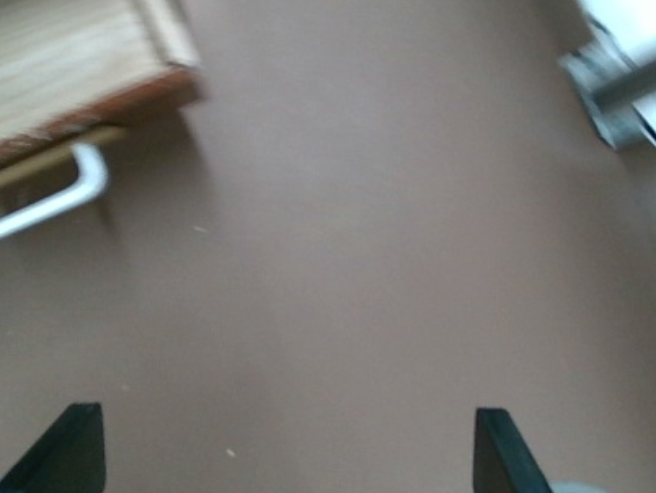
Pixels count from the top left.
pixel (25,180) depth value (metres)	0.533
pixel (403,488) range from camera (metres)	0.554
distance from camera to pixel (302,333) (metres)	0.550
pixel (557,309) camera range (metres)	0.569
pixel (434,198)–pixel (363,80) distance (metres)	0.124
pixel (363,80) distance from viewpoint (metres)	0.560
